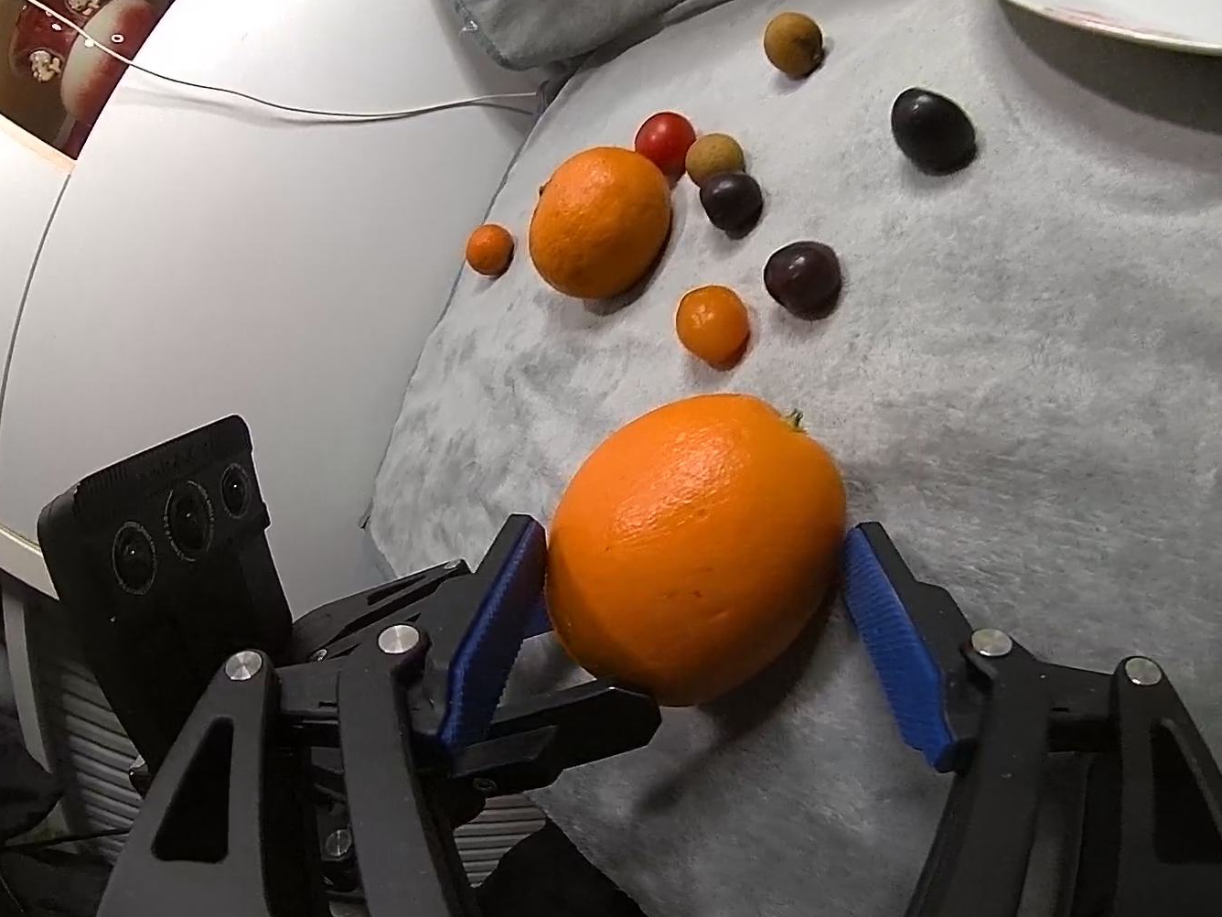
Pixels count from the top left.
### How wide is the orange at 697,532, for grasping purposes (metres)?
roughly 0.061 m

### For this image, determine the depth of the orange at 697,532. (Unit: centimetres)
10.2 cm from the camera.

